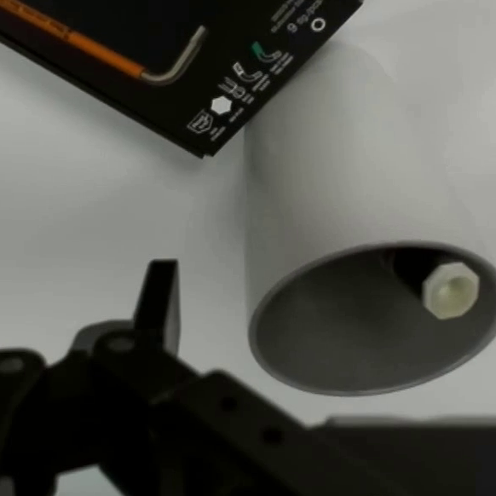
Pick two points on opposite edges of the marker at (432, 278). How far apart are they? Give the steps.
Actual size ≈ 1.5 cm
Opposite edges: (415, 296), (454, 256)
Size in pixels = sqrt((454 - 415)^2 + (296 - 256)^2) = 56 px
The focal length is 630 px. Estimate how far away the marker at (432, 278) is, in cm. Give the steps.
Distance from the camera = focal length * actual size / size in pixels = 630 * 1.5 / 56 = 16.9 cm
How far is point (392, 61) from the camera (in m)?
0.283
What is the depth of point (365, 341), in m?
0.233
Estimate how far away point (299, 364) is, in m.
0.224
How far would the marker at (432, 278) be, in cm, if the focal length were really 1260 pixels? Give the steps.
Distance from the camera = focal length * actual size / size in pixels = 1260 * 1.5 / 56 = 33.8 cm
